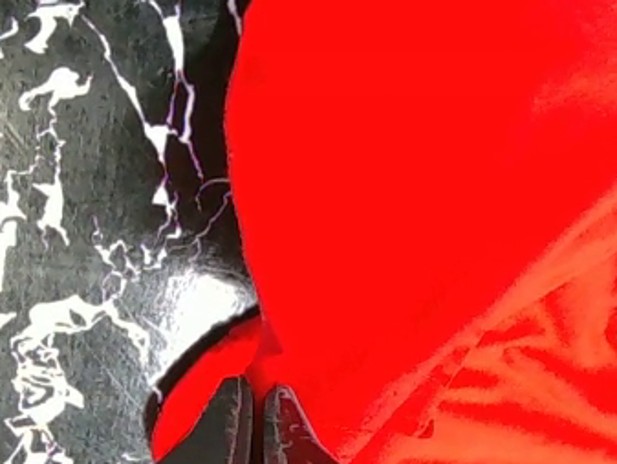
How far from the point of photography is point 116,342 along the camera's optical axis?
253 mm

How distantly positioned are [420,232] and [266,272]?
4.5 cm

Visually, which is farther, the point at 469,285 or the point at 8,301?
the point at 8,301

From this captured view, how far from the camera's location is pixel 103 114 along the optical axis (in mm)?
236

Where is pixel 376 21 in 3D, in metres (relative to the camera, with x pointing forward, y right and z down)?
(0.224, 0.020, -0.063)

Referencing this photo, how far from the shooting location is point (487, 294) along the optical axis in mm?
191

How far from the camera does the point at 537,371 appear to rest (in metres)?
0.293

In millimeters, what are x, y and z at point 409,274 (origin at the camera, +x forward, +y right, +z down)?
(193, 27, 12)

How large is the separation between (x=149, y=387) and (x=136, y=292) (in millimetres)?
38

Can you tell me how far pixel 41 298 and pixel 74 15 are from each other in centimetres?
9.3

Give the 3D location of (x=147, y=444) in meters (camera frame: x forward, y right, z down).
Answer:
(0.265, -0.062, 0.082)

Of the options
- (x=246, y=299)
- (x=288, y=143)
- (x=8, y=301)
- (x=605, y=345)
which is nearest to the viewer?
(x=288, y=143)

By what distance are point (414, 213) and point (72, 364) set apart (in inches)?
5.30

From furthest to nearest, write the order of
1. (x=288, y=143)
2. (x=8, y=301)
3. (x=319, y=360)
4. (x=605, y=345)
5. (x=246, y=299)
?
(x=605, y=345) > (x=246, y=299) > (x=8, y=301) > (x=288, y=143) > (x=319, y=360)

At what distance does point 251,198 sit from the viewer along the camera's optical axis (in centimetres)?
20.3

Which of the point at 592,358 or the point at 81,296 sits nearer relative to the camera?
the point at 81,296

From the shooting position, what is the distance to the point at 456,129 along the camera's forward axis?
8.35 inches

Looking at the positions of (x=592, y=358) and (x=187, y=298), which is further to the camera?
(x=592, y=358)

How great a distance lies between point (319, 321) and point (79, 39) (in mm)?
122

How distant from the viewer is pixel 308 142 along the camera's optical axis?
211mm

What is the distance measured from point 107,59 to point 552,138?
0.454 feet

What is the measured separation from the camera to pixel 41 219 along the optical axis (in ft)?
0.776

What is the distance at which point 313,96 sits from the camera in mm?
217
